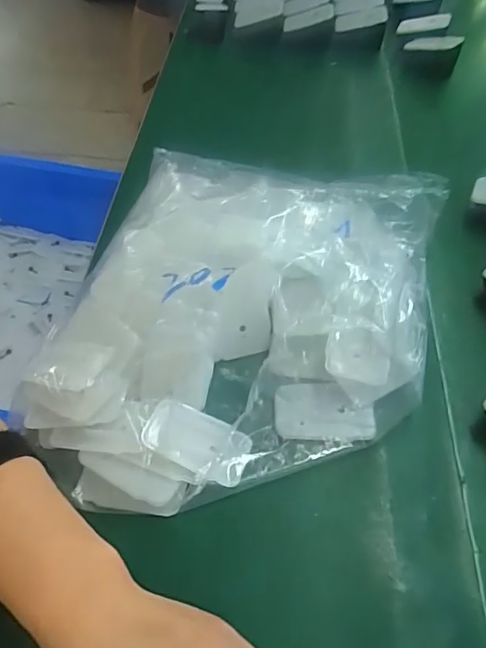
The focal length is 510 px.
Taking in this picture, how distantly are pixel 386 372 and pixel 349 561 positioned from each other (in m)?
0.123

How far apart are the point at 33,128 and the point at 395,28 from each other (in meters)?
1.523

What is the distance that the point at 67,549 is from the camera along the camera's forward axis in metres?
0.257

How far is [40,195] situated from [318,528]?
631 mm

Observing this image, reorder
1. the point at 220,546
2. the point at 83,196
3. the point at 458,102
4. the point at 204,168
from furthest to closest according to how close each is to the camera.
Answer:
the point at 458,102
the point at 83,196
the point at 204,168
the point at 220,546

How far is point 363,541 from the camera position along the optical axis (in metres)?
0.308

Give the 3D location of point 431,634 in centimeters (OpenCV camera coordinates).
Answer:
(10.4, 17.2, 28.0)

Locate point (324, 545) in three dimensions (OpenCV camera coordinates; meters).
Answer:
(0.050, 0.135, 0.309)

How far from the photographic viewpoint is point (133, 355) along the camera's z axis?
14.00 inches

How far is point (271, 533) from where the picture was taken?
315mm

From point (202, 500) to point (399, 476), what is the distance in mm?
128

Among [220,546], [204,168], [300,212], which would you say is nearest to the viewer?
[220,546]

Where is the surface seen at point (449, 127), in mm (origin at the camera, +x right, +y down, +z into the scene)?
(608, -578, 1487)

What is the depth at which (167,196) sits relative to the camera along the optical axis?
0.414 meters

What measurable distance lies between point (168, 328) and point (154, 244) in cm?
7.1

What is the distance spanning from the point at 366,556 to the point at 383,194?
27.1 centimetres

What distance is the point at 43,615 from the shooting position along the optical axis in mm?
236

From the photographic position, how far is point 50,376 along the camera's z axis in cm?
35.1

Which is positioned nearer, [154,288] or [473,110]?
[154,288]

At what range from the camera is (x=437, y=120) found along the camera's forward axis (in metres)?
1.473

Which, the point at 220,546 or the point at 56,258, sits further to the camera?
the point at 56,258

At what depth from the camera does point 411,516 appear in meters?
0.315

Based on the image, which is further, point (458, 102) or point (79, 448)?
point (458, 102)
